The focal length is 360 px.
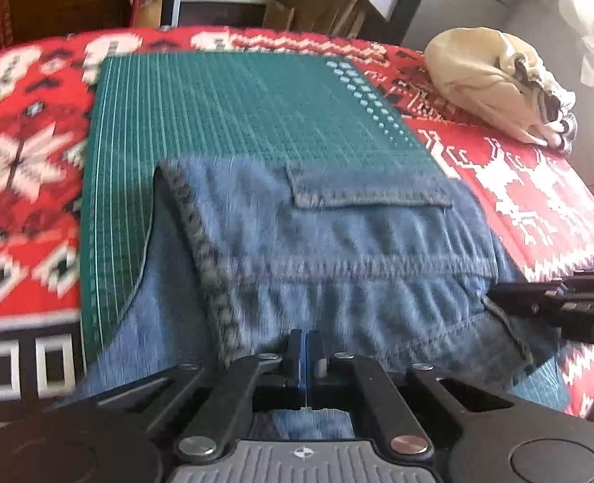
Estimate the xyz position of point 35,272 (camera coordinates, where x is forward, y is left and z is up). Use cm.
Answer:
(17.0, 15.4, -1.7)

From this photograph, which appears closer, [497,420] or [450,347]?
[497,420]

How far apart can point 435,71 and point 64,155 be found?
1.491ft

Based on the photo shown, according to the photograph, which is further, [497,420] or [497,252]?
[497,252]

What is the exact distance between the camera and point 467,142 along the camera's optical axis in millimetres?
382

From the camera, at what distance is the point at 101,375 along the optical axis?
131 millimetres

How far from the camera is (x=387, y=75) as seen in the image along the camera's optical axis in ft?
1.449

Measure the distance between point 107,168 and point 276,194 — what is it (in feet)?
0.414

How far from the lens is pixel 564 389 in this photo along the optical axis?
20.6 cm

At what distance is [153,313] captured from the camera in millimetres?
160

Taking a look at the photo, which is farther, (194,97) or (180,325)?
(194,97)

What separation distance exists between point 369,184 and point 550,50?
1.641 meters

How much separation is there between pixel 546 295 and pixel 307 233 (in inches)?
5.96

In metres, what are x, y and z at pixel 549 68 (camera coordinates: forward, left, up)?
(1.185, -1.129, 0.798)

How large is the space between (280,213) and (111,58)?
29.4cm

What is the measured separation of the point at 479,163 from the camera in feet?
1.185

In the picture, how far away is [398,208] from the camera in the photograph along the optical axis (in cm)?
23.0

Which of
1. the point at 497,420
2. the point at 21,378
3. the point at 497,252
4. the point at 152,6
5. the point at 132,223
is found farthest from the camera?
the point at 152,6

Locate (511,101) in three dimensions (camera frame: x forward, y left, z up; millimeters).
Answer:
(385, -279, 187)

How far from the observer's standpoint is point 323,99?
1.140 ft

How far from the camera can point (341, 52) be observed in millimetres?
450

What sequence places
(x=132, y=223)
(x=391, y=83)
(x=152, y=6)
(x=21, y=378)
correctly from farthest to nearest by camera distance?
(x=152, y=6), (x=391, y=83), (x=132, y=223), (x=21, y=378)
